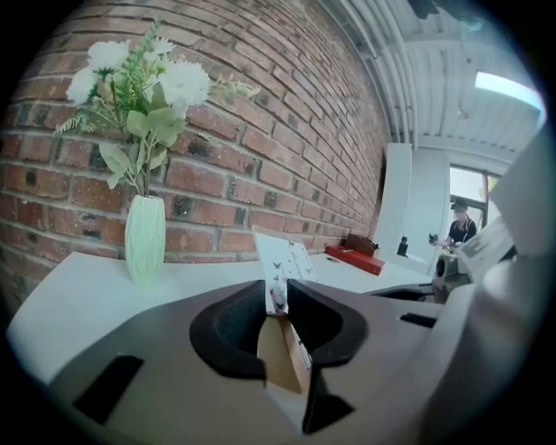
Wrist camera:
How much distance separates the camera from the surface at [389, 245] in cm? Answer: It's 100 cm away.
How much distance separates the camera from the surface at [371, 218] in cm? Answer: It's 113 cm away.
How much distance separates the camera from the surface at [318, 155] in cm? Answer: It's 41 cm away.
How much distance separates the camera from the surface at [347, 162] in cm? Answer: It's 56 cm away.
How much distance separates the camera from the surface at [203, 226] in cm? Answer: It's 24 cm away.
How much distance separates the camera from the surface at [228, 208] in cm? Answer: It's 26 cm away.
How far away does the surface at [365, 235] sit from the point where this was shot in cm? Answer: Estimated at 110 cm.
